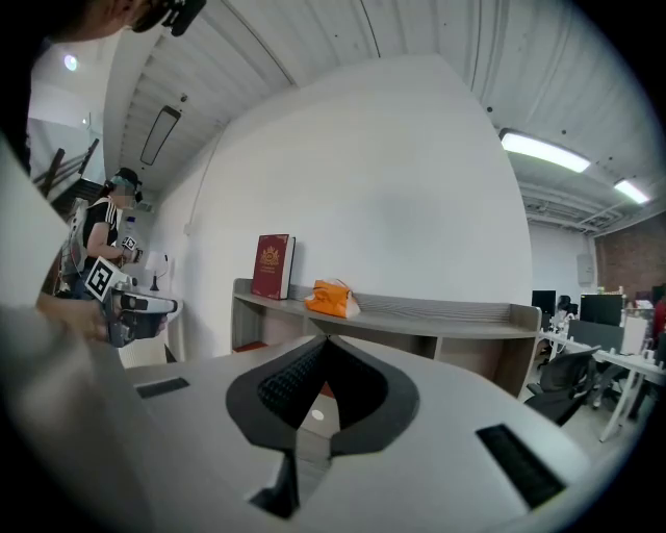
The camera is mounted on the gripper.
Question: Is it the case that the spot at pixel (333, 250) lies farther from the camera than the spot at pixel (406, 289)?
Answer: yes

Question: If I'm looking through this camera, how far away is the spot at pixel (218, 309)? [cm] Roughly is fine. Don't use digits.
Answer: seventy-four centimetres

Question: Tell me the depth offset from the spot at pixel (388, 312) to the spot at pixel (334, 271). [cm] Roughly is fine. Don't use digits.
Answer: nine centimetres

Question: Based on this photo, what's the distance between the spot at pixel (406, 289) and the spot at pixel (218, 309)? [cm] Roughly is fine. Don't use digits.
Answer: ninety-one centimetres

Question: How much extra distance from the camera does the spot at pixel (189, 318) have compared with the spot at pixel (462, 202)? [cm] Roughly is fine. Don't use digits.
Answer: fifty centimetres

